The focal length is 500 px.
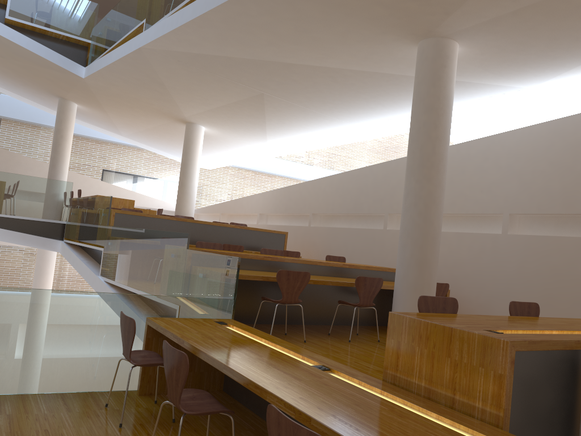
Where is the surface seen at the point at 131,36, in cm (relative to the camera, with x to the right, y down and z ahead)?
(-253, -289, 801)

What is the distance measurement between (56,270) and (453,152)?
37.0 ft

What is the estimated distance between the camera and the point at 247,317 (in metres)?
5.69

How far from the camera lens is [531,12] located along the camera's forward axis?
178 inches

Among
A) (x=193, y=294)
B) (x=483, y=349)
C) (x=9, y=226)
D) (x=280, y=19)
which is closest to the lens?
(x=483, y=349)

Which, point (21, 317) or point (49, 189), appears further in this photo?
point (49, 189)

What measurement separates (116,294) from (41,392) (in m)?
0.86

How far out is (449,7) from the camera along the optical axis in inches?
181

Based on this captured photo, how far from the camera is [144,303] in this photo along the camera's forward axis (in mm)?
4085

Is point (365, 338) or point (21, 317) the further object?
point (365, 338)

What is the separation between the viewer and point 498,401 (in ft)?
7.25

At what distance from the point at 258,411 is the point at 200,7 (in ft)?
14.3

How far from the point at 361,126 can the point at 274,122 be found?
1.76 metres

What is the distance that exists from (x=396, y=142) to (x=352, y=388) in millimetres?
6435

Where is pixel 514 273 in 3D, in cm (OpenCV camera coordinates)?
(277, 69, 620)

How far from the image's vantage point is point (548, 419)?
7.82 feet

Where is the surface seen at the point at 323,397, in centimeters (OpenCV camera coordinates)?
(15, 84, 235)

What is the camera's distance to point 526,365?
7.50 feet

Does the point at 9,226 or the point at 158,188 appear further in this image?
the point at 158,188

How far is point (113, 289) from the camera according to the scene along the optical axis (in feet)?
23.2

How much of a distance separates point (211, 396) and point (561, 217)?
495 centimetres

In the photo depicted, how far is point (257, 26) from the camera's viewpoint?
18.8 ft

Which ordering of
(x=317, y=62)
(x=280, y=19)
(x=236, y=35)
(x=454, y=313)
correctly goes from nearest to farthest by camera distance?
1. (x=454, y=313)
2. (x=280, y=19)
3. (x=236, y=35)
4. (x=317, y=62)
